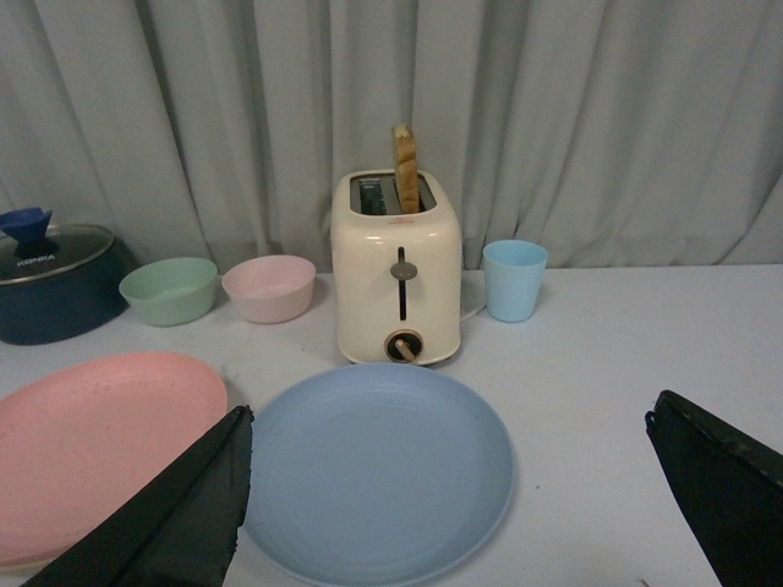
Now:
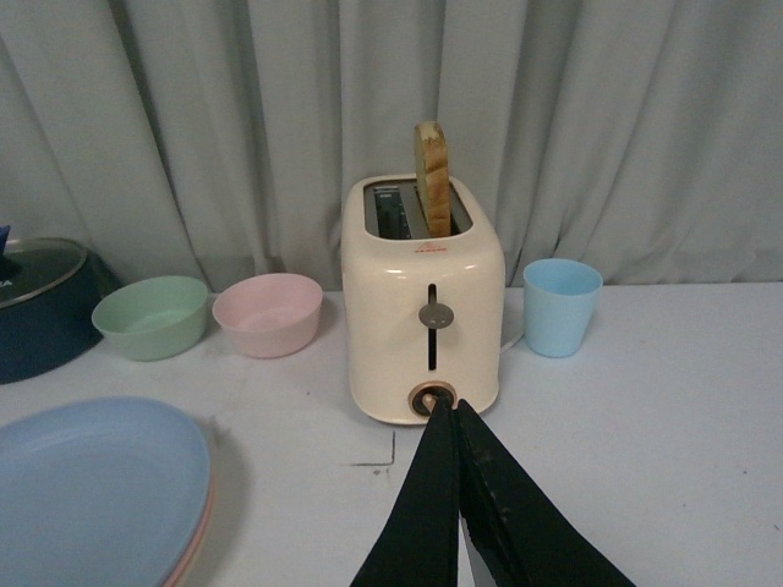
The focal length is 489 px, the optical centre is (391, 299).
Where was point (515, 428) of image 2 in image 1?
[473, 373]
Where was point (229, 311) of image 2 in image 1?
[236, 284]
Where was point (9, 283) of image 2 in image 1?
[52, 257]
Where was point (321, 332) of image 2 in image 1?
[314, 304]
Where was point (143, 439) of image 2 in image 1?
[168, 380]
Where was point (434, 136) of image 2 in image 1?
[406, 135]
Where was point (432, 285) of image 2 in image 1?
[401, 248]
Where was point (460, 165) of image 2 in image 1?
[430, 161]
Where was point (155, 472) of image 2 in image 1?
[179, 403]
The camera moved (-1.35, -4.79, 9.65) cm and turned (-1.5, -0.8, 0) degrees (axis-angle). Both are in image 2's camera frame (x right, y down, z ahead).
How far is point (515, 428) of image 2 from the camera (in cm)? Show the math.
Match in image 1: (473, 373)
Lens distortion: small
Corrected for the turn = (473, 373) rotated by (1.5, 0.8, 0) degrees = (480, 360)
Shift in y = 360 - 428 = -68 px
Pixels from centre = 360 - 299 = 61 px
Depth = (focal length · move down - pixels from centre · move ahead) / shift = (489 · (-4.79) - 61 · 9.65) / (-68) = (-2342.31 - 588.65) / (-68) = -2930.96 / (-68) = 43.1 cm
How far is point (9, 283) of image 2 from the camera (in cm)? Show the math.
Match in image 1: (52, 257)
Lens distortion: small
Corrected for the turn = (52, 257) rotated by (1.5, 0.8, 0) degrees = (61, 245)
Shift in x = 61 - 9 = 52 px
Pixels from centre = 61 - 391 = -330 px
Depth = (focal length · move right - pixels from centre · move ahead) / shift = (489 · (-1.35) - (-330) · 9.65) / 52 = (-660.15 - (-3184.5)) / 52 = 2524.35 / 52 = 48.5 cm
